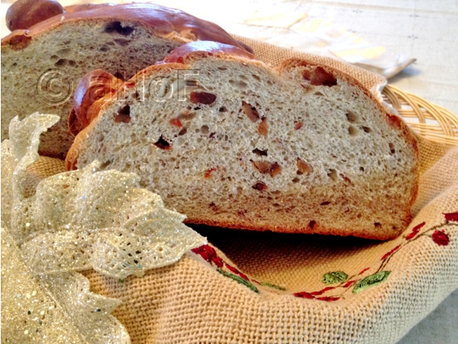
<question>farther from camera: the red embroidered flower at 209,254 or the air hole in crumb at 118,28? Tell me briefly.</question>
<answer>The more distant is the air hole in crumb.</answer>
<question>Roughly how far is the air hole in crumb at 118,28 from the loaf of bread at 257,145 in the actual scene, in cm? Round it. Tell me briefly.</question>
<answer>Roughly 9 centimeters in a straight line.</answer>
